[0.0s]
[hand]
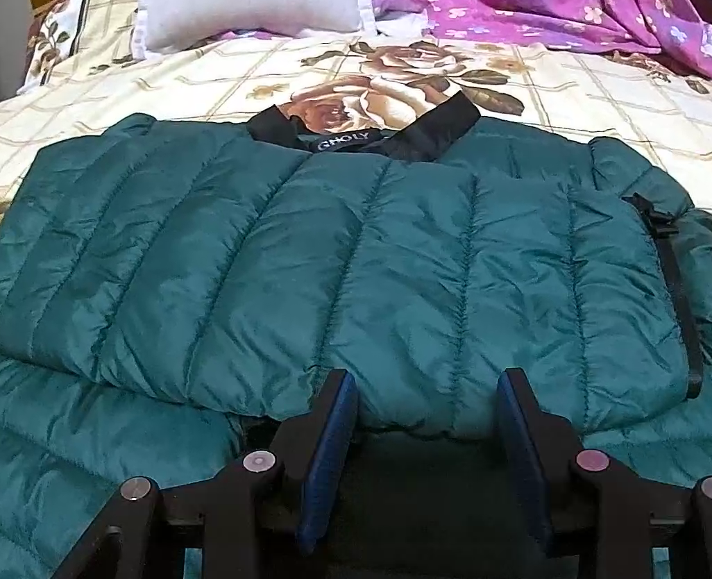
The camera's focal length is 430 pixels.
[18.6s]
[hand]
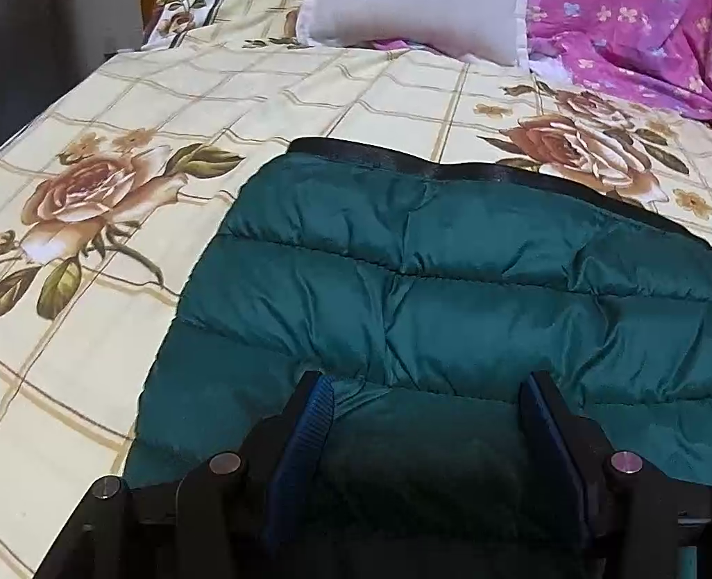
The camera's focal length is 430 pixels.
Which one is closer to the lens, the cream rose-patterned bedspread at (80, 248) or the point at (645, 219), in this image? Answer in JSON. {"answer": "point at (645, 219)"}
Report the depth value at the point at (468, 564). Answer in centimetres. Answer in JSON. {"answer_cm": 7.9}
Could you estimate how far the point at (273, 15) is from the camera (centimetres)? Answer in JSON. {"answer_cm": 67.0}
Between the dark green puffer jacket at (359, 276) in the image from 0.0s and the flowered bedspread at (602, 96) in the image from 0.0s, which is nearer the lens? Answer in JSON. {"answer": "dark green puffer jacket"}
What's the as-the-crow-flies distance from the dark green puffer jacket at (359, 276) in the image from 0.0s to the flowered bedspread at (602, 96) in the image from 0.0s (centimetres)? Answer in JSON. {"answer_cm": 39.9}
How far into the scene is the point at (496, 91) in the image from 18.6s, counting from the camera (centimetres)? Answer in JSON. {"answer_cm": 48.6}
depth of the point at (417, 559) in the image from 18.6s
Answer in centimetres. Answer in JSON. {"answer_cm": 8.2}
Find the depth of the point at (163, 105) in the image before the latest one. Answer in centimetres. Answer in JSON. {"answer_cm": 40.4}
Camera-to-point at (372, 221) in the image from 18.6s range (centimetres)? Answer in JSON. {"answer_cm": 14.7}
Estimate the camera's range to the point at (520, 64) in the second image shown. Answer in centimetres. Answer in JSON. {"answer_cm": 65.1}
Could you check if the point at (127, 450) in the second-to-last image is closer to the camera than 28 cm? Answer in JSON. {"answer": true}
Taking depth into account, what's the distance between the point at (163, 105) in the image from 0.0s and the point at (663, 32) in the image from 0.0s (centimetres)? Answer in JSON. {"answer_cm": 84.9}
